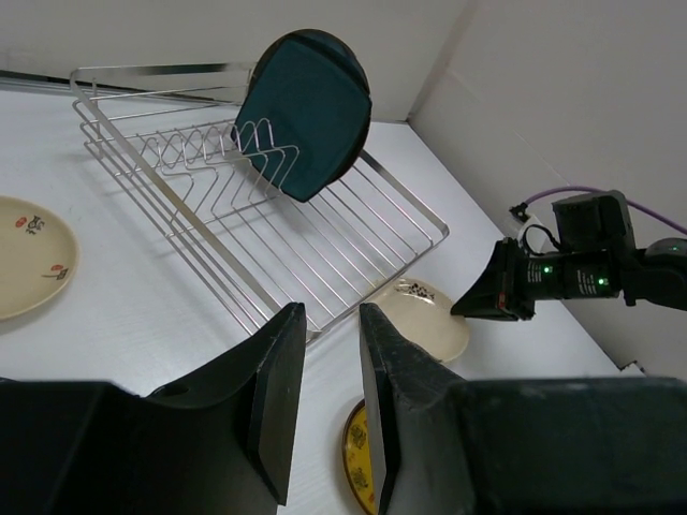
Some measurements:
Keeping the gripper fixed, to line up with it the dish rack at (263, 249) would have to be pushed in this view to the right.
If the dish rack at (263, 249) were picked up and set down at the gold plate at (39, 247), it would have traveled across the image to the left.
